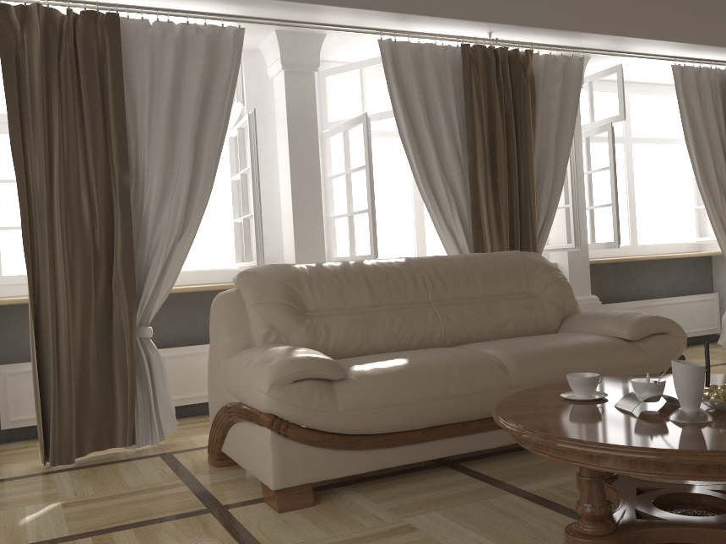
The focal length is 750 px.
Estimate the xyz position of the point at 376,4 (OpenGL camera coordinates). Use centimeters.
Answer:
(7, 151, -422)

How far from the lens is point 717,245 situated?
6583mm

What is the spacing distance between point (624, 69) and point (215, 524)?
4909 mm

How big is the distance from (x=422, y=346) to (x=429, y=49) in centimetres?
200

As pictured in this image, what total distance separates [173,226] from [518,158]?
7.33 ft

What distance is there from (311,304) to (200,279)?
1.60 meters

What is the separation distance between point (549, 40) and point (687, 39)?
1.09 m

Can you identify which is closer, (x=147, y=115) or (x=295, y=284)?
(x=295, y=284)

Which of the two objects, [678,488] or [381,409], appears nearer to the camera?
[678,488]

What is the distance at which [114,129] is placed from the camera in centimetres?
371

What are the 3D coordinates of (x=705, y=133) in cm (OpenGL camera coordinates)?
(255, 103, -556)

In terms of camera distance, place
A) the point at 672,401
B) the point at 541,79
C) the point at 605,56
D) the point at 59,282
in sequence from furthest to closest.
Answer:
the point at 605,56
the point at 541,79
the point at 59,282
the point at 672,401

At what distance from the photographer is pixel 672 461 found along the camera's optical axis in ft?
5.77

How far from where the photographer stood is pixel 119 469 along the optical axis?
3442 millimetres

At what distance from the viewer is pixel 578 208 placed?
527cm

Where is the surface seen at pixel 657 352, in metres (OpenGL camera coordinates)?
(1.36, -0.37, -3.45)

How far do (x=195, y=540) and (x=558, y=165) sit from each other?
3531mm

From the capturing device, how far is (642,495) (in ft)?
7.83

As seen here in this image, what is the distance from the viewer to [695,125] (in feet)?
18.3

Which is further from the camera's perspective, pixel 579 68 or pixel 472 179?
pixel 579 68

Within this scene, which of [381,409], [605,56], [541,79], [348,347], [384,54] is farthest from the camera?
[605,56]

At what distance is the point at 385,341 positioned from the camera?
3435 millimetres

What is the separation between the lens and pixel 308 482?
108 inches
